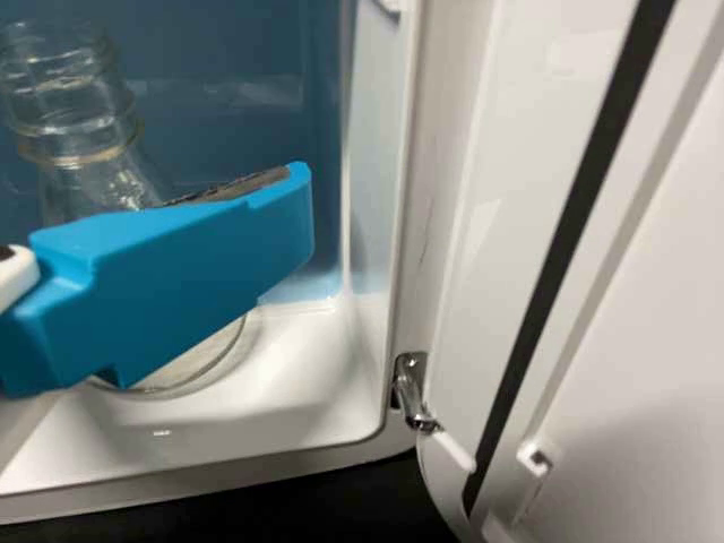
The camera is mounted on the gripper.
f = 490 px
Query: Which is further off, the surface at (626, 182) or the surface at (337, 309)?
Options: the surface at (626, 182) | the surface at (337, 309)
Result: the surface at (337, 309)
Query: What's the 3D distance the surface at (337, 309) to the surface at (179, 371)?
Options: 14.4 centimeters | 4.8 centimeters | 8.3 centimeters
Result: 8.3 centimeters
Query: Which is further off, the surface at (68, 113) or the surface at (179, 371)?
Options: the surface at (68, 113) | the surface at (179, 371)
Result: the surface at (179, 371)
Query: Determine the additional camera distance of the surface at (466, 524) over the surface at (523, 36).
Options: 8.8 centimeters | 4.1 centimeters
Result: 8.8 centimeters
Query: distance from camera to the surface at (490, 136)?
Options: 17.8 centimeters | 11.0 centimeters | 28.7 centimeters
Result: 11.0 centimeters
